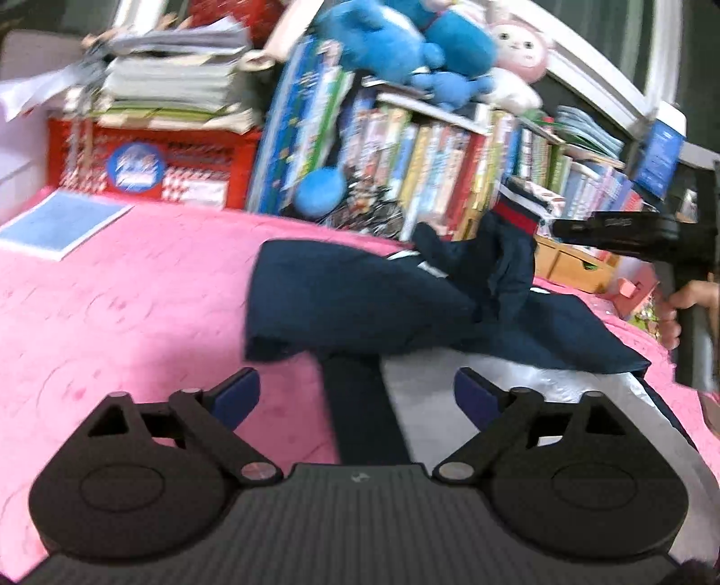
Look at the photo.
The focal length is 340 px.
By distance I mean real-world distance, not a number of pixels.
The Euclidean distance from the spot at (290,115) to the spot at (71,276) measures 0.354 m.
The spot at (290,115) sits 0.429 m from the camera.
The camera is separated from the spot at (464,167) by 0.540 m.
